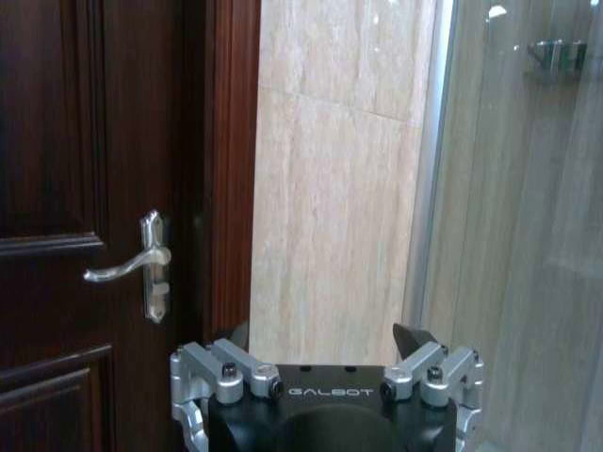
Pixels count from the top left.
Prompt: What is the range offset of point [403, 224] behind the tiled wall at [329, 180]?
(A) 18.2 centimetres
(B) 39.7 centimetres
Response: (A) 18.2 centimetres

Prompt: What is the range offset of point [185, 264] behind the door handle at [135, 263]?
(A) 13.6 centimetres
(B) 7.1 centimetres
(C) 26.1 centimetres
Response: (B) 7.1 centimetres

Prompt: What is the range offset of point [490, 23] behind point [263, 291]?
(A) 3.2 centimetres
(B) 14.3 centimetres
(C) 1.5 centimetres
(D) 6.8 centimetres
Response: (B) 14.3 centimetres

